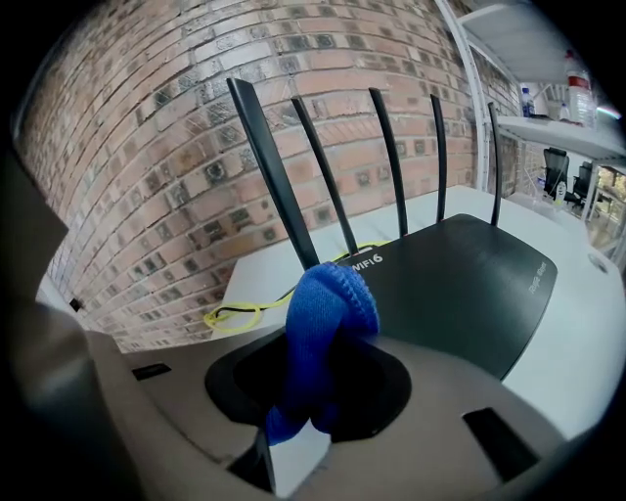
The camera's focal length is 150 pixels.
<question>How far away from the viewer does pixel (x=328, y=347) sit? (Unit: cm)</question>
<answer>approx. 8.2 cm</answer>
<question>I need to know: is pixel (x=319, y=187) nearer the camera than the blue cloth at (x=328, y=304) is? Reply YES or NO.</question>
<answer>NO</answer>
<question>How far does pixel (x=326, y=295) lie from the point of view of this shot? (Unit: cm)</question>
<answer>approx. 9.0 cm</answer>
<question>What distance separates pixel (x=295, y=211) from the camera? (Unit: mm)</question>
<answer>approx. 85 mm</answer>
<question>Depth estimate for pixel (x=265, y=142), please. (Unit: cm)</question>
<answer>approx. 6.5 cm</answer>
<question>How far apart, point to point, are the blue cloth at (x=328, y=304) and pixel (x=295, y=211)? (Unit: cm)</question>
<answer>approx. 6.0 cm</answer>
